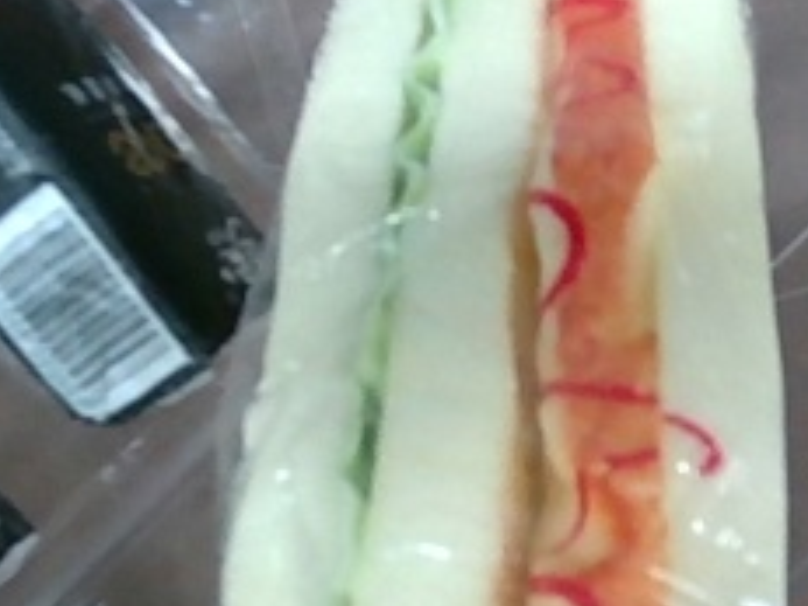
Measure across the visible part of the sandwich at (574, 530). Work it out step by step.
Physical size ≈ 4.7 cm
Opposite edges: (229, 530), (785, 530)
Size in pixels = 785 − 229 = 556 px
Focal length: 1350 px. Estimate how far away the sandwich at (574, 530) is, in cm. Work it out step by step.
Distance from the camera = focal length × physical size / size in pixels = 1350 × 4.7 / 556 = 11.4 cm
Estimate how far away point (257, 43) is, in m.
0.320
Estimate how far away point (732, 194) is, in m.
0.135
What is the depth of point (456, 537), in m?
0.110
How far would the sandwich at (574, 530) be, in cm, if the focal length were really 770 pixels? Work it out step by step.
Distance from the camera = focal length × physical size / size in pixels = 770 × 4.7 / 556 = 6.5 cm
